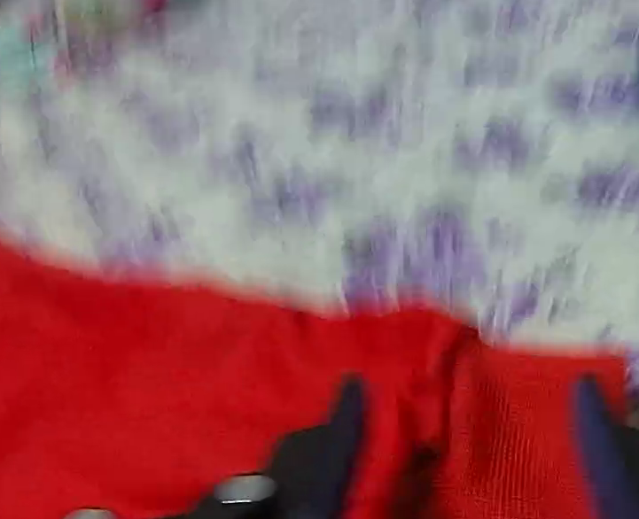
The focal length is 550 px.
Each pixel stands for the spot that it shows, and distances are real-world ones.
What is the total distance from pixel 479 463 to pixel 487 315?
67 millimetres

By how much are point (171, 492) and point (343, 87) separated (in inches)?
11.88

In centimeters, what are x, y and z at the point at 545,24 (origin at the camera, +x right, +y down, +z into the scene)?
(17.2, -19.1, 38.2)

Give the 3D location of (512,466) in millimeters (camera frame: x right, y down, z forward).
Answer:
(49, 56, 133)

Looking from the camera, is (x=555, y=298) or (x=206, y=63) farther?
(x=206, y=63)

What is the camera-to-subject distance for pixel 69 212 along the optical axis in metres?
0.374

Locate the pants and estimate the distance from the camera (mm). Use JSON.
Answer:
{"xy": [521, 469], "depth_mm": 131}

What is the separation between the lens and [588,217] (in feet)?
0.691

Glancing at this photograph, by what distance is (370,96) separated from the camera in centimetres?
36.2

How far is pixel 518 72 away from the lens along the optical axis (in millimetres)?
332

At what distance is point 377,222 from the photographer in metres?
0.252

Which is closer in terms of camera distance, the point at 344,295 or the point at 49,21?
the point at 344,295

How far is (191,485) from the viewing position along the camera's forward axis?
0.536 feet

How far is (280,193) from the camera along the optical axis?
0.964 feet

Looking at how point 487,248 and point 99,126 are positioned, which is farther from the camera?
point 99,126

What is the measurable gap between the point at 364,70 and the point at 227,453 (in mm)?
311

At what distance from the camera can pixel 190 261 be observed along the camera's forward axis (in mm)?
269

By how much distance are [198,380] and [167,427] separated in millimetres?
22
